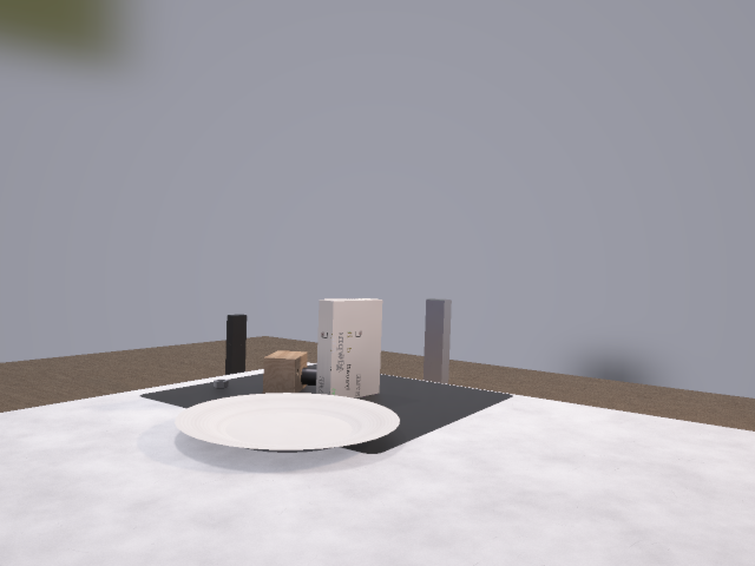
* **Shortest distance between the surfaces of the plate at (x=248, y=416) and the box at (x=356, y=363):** 2.2 centimetres
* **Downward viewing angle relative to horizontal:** 1°
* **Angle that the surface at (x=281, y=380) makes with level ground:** 90°
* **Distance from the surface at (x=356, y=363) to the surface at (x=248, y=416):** 16.2 centimetres
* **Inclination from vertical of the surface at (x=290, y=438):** 90°
